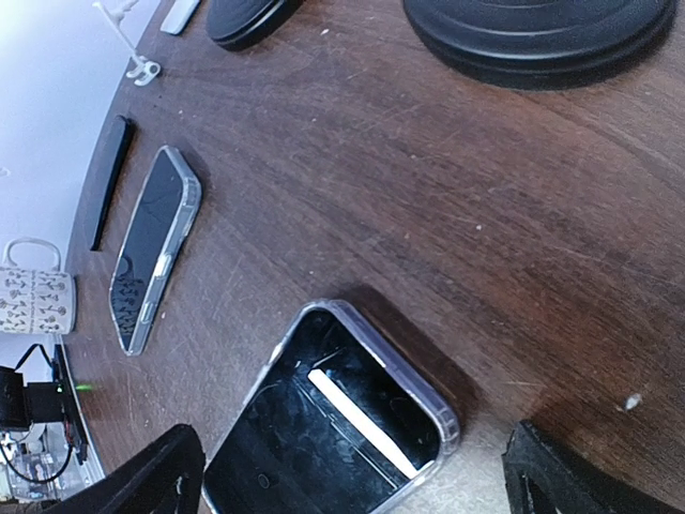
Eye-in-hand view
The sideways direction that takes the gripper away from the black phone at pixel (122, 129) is right.
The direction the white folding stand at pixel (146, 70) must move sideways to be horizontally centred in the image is right.
